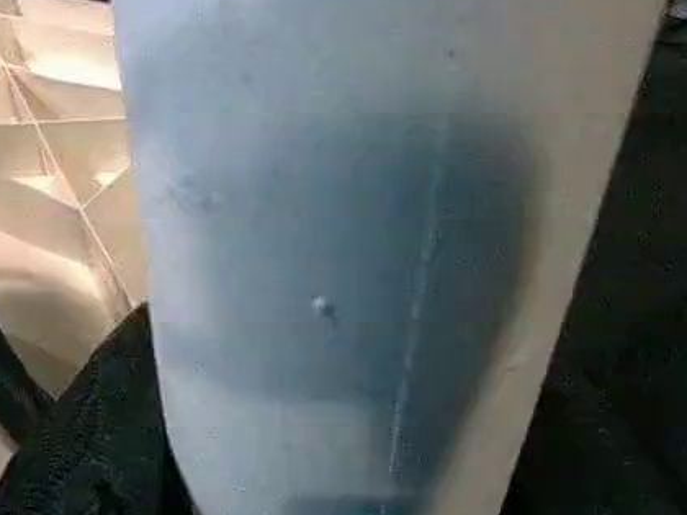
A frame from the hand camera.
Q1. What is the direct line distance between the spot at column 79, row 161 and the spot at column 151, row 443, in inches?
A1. 11.7 in or so.

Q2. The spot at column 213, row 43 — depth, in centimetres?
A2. Maybe 4.4 cm.

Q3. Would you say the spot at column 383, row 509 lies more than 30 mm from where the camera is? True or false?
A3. True

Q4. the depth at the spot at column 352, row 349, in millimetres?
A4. Estimated at 52 mm.

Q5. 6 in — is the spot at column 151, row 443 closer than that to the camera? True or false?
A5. True

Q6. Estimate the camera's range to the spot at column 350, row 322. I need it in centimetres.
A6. Approximately 5.1 cm.

